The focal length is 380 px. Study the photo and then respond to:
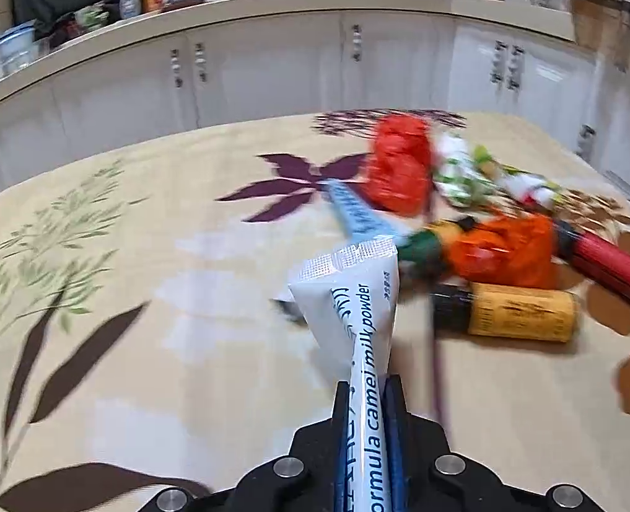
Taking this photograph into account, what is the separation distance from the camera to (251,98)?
1046 mm

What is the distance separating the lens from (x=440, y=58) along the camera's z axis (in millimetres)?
1048

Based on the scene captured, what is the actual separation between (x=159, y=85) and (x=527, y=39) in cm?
96.8

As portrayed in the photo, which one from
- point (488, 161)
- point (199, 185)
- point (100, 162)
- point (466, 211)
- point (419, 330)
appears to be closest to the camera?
point (419, 330)

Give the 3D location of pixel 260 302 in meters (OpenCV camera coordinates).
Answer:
(-0.028, 0.023, 0.190)

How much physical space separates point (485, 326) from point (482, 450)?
0.182 feet

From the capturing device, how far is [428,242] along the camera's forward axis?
18.3 centimetres

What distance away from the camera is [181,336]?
176 mm

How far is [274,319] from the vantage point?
7.10 inches

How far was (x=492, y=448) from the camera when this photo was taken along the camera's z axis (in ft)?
0.386

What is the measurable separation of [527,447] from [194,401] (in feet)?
0.449

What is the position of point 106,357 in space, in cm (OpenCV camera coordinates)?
(-10.7, 4.8, 16.7)

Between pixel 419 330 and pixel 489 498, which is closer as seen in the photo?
pixel 489 498

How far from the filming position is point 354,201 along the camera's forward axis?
8.55 inches

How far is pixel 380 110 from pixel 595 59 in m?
0.516

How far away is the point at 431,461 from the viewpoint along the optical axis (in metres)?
0.075

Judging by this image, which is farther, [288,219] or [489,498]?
[288,219]

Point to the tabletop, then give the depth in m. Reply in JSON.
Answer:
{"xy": [146, 366], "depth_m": 0.162}
